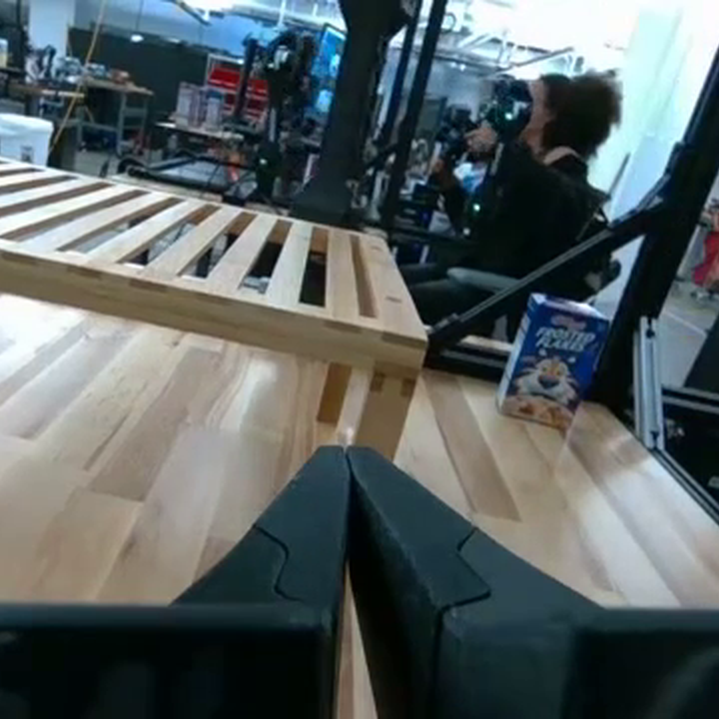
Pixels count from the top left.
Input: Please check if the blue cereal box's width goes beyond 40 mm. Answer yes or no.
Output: Yes
